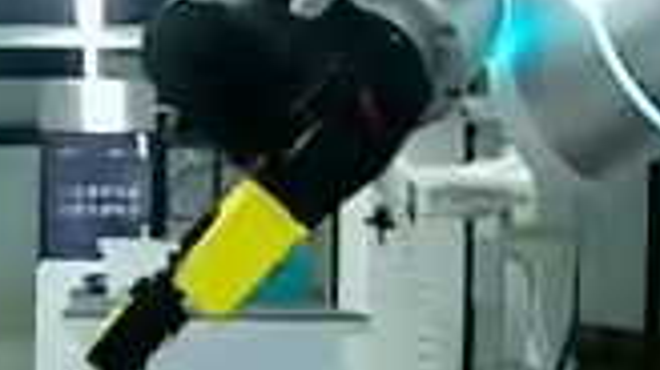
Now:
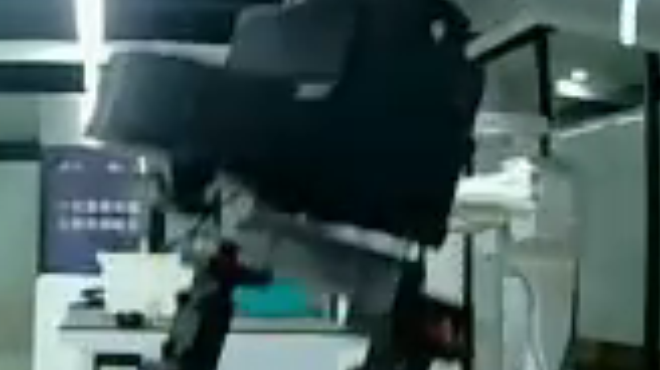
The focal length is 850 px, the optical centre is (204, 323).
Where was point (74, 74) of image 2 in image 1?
[74, 59]
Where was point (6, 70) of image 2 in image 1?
[5, 55]
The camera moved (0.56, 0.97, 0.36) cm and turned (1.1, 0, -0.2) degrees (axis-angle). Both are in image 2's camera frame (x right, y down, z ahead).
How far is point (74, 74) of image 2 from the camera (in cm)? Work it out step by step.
In image 1: (74, 59)
Lens distortion: too large to triangulate
Estimated depth ~ 496.4 cm
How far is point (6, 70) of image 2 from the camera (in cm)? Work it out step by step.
In image 1: (5, 55)
Lens distortion: too large to triangulate
Estimated depth ~ 493.2 cm
